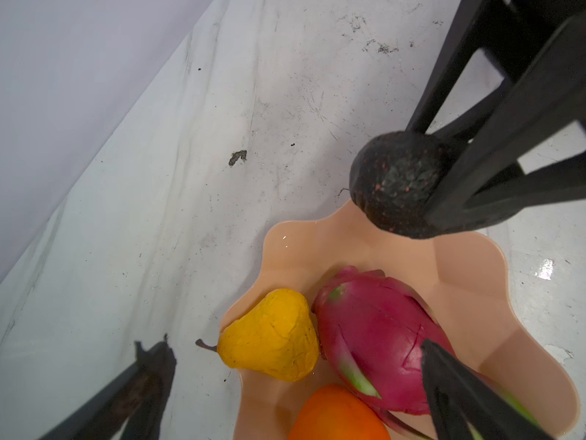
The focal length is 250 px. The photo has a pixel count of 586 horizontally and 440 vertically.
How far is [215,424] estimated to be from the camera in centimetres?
27.5

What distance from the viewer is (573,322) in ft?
0.678

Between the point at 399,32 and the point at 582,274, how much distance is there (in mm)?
337

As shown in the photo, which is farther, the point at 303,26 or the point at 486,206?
the point at 303,26

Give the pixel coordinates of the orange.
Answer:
(337, 415)

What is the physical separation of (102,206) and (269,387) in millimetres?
390

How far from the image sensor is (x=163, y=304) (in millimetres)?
336

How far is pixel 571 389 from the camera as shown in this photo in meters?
0.149

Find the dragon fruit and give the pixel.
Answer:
(372, 327)

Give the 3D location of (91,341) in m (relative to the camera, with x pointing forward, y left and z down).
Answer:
(0.355, 0.283, 0.159)

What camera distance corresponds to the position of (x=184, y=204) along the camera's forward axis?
372 mm

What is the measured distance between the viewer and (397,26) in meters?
0.345

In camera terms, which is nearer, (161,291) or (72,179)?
(161,291)

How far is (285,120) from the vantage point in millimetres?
359

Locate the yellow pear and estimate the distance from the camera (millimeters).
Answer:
(273, 343), 196 millimeters

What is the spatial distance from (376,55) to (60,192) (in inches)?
23.16

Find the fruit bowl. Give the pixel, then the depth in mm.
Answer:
(486,267), 186 mm

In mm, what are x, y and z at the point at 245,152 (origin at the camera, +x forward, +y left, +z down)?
(364, 69, -92)

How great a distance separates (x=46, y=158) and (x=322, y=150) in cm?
47.3

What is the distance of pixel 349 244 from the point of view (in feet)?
0.833

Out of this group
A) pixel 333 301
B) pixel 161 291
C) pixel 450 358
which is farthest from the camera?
pixel 161 291
